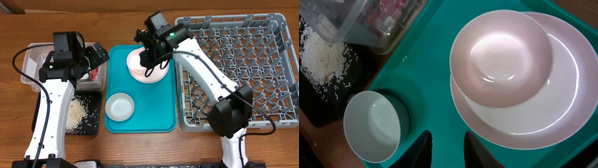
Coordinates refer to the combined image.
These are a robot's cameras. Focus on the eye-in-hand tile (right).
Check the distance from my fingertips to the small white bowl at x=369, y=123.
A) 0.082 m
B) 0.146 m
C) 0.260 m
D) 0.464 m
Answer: C
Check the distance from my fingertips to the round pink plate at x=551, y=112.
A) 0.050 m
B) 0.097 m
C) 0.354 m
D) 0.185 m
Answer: D
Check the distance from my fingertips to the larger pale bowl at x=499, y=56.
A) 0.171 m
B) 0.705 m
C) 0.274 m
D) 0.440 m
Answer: A
